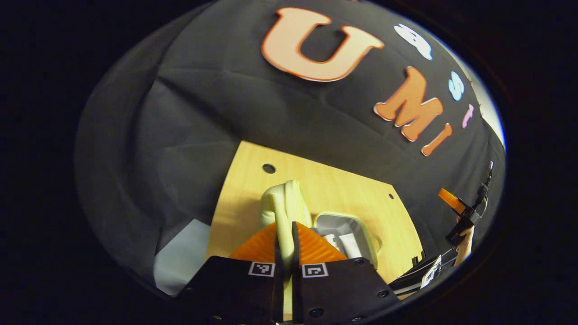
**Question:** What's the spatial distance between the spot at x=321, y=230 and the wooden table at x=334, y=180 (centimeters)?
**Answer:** approx 34.6 cm

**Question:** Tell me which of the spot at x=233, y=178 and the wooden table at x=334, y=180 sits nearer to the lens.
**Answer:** The spot at x=233, y=178 is closest.

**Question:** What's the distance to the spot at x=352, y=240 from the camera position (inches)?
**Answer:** 16.3 in.

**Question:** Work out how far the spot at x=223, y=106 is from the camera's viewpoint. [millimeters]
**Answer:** It's 464 mm away.

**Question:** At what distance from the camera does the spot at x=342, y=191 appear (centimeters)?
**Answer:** The spot at x=342, y=191 sits about 68.2 cm away.

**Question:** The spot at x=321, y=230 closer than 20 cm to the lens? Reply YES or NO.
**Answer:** NO.

